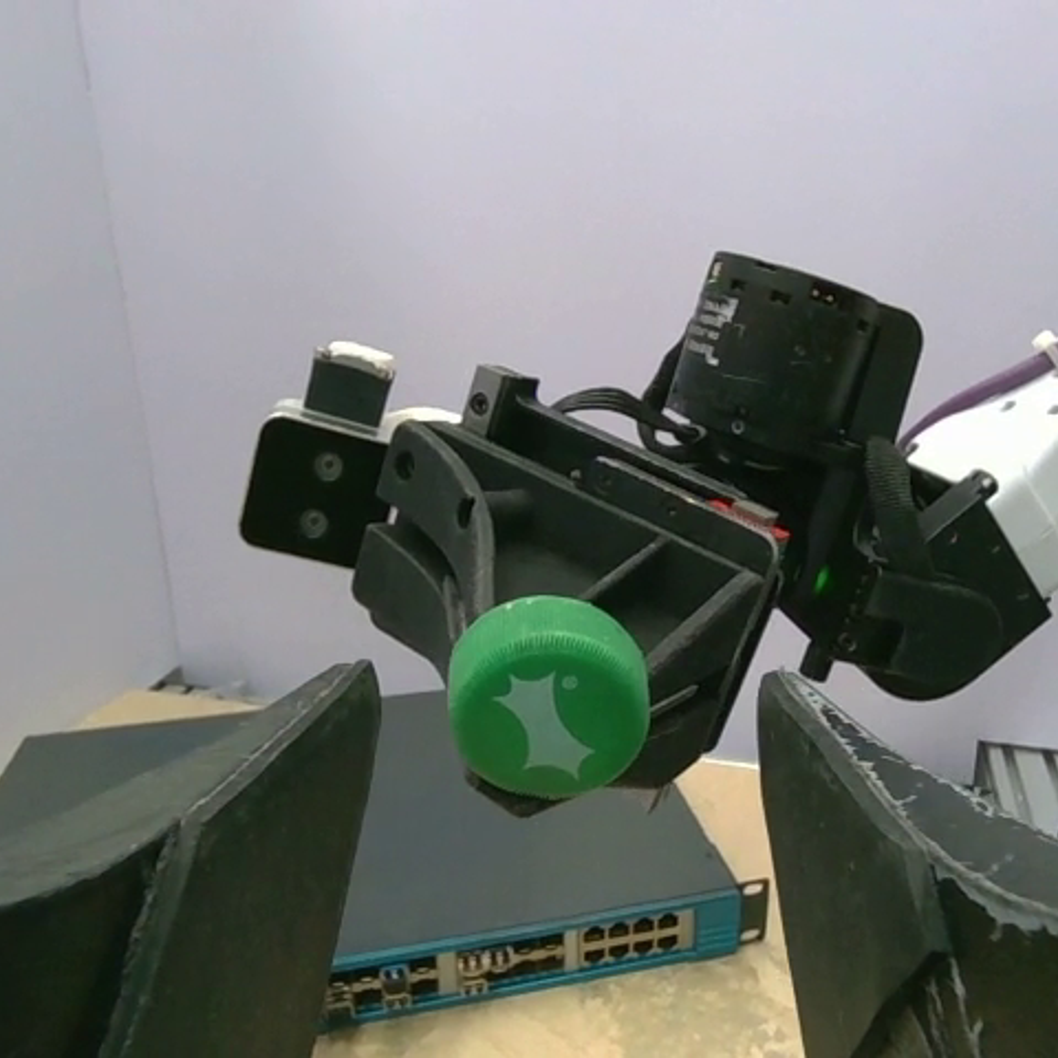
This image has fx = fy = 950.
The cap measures three centimetres across.
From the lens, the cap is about fourteen centimetres away.
